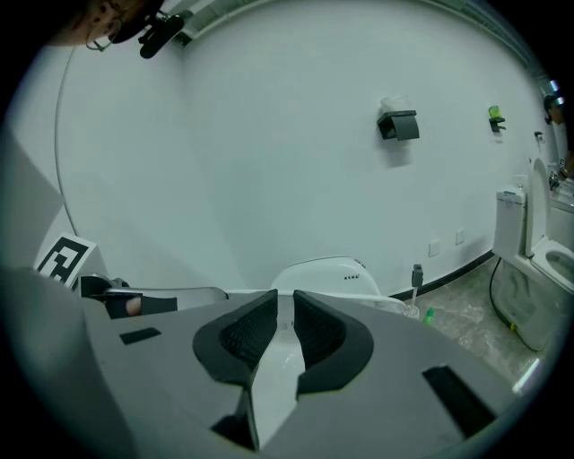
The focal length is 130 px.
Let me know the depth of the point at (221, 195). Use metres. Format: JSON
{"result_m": 0.762}
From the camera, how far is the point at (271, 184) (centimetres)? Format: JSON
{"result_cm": 68.5}
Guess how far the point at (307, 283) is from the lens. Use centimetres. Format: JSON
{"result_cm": 42.6}
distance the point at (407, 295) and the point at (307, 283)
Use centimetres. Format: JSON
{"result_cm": 78.0}
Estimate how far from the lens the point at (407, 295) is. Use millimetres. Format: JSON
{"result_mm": 645}
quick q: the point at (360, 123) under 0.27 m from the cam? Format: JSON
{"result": false}
